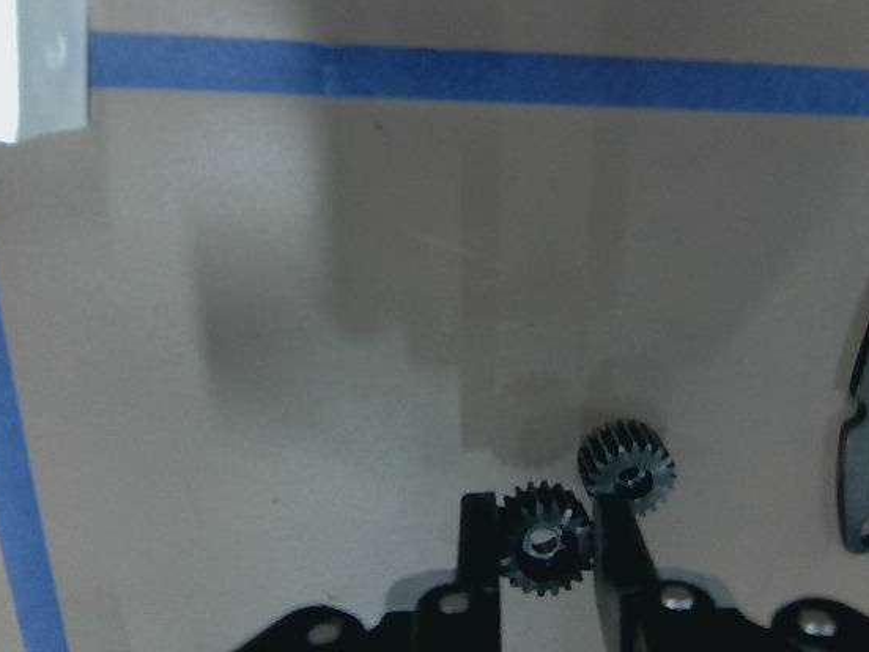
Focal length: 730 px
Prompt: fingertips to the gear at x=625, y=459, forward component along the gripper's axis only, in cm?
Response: 1.0 centimeters

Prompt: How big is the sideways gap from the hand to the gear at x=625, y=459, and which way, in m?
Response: 0.019 meters to the right

